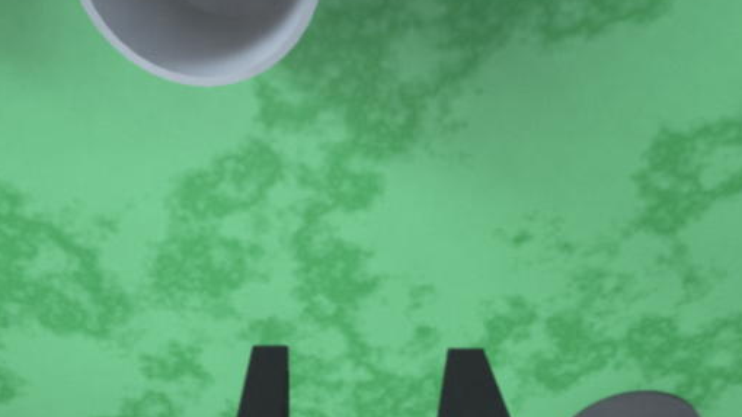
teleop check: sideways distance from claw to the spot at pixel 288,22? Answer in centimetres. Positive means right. -2.1
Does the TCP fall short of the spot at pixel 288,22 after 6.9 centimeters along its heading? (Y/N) Y
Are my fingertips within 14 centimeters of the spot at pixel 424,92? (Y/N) N
